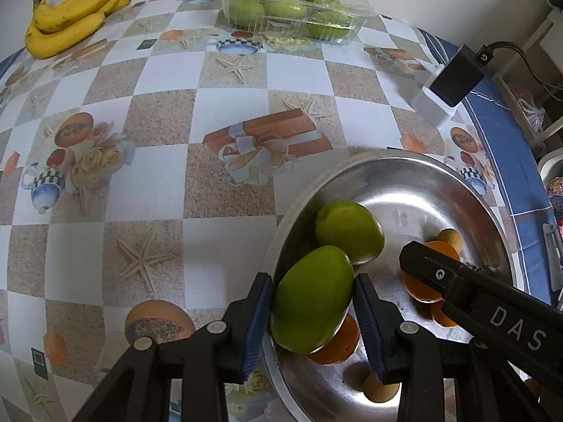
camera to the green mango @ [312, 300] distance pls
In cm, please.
About 11.0 cm
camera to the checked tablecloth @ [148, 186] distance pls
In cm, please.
About 16.2 cm
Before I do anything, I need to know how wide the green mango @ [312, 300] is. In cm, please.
About 3.5 cm
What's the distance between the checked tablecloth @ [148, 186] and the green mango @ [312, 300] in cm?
About 14.5 cm
